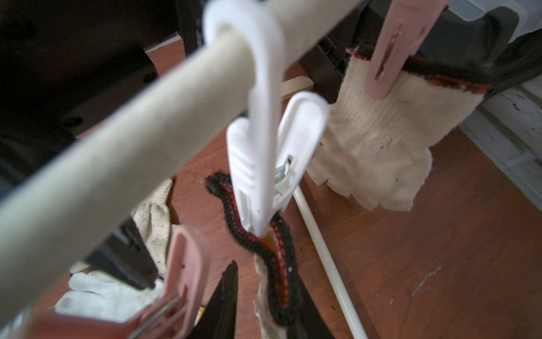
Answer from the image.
<question>Give the end-effector-frame move to the pink clip at (x=389, y=49), all three parts.</question>
<answer>2.7 inches to the right, 3.7 inches up and 2.1 inches forward</answer>
